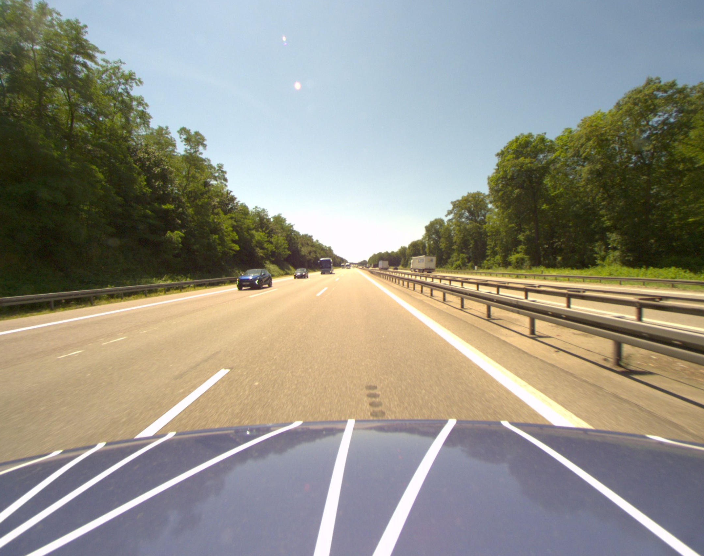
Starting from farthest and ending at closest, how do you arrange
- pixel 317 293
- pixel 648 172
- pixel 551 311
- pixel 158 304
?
pixel 648 172 → pixel 317 293 → pixel 158 304 → pixel 551 311

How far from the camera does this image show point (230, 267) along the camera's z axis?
42798 millimetres

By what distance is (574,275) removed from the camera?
3073 centimetres

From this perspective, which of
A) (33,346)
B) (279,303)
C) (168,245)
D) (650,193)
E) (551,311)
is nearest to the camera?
(33,346)

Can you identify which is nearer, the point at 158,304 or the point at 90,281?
the point at 158,304

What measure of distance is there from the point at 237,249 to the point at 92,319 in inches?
1202

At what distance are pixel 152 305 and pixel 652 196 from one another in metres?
52.8

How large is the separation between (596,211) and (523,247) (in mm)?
20641

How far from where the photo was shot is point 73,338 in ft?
25.9

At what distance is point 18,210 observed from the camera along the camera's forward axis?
1582cm

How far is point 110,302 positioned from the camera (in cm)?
1661

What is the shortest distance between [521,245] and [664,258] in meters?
33.3

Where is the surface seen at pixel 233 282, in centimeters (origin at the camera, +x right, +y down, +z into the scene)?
(-1318, 45, 3298)

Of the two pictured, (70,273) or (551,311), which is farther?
(70,273)

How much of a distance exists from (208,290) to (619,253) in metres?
49.2

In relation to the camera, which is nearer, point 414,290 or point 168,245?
point 414,290

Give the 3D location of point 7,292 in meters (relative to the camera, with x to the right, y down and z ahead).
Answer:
(-15.51, 0.66, 13.37)

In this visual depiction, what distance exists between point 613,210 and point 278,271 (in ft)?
181

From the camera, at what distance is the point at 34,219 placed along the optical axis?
16.4 meters

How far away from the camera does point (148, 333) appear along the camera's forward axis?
322 inches

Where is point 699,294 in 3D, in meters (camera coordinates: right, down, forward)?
(20.83, 0.96, 18.02)

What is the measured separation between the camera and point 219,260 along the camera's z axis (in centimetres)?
4095

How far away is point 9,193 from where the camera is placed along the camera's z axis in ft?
49.7
